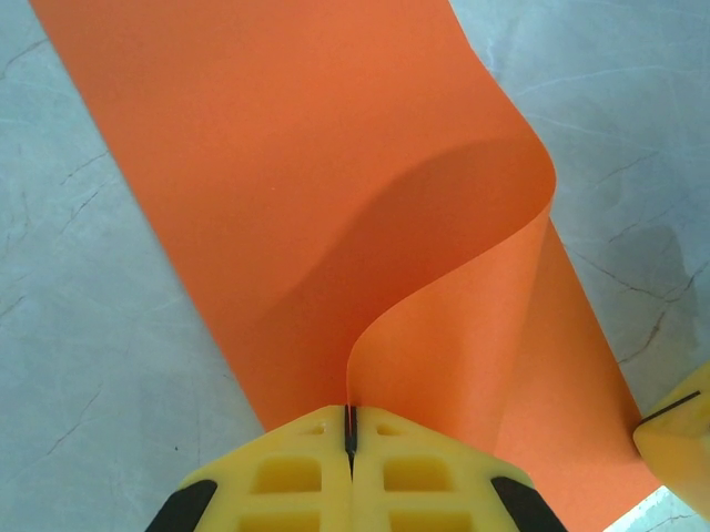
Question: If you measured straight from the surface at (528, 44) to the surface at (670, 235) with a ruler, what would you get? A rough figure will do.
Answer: approx. 0.07 m

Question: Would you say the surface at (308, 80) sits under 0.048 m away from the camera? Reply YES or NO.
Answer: NO

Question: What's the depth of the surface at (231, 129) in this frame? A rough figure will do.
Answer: approx. 0.10 m

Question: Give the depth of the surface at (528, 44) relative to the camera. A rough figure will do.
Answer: approx. 0.12 m

